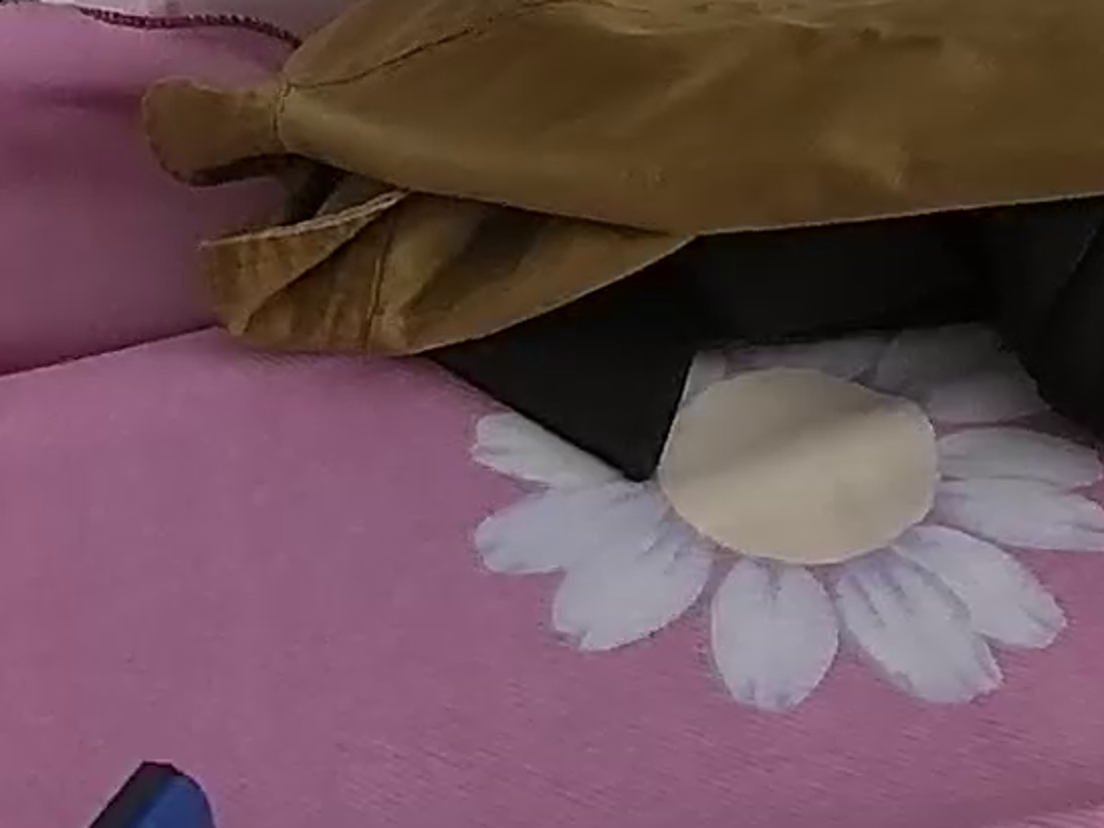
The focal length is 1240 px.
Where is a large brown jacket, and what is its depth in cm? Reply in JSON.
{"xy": [699, 37], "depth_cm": 26.9}
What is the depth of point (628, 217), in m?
0.273
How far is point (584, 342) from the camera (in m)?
0.297
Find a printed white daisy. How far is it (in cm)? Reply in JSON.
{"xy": [866, 483], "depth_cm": 27.9}
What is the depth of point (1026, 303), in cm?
27.8
